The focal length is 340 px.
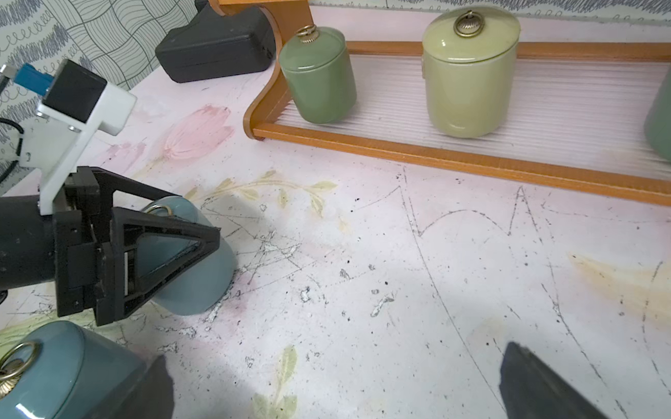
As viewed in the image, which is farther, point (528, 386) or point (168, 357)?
point (168, 357)

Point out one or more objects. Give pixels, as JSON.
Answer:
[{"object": "brass ring", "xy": [469, 24]}]

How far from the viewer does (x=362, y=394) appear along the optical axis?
25.5 cm

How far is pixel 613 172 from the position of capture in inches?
11.25

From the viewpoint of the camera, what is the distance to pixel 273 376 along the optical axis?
0.910ft

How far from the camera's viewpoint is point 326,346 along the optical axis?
0.916 ft

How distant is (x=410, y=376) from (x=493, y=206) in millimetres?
151

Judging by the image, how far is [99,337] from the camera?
0.267m

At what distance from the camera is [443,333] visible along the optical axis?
26.3 centimetres

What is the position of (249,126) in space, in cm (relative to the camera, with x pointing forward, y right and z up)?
(40.9, -10.4, 9.5)

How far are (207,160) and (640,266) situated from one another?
1.451 feet

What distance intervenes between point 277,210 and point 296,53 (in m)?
0.156

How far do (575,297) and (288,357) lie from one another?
0.215 m

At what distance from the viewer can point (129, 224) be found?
8.56 inches

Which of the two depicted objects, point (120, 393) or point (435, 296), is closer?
point (120, 393)

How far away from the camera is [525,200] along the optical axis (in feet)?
0.992

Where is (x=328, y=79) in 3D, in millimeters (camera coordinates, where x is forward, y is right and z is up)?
(348, -8, 127)

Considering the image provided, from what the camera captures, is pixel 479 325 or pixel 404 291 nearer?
pixel 479 325
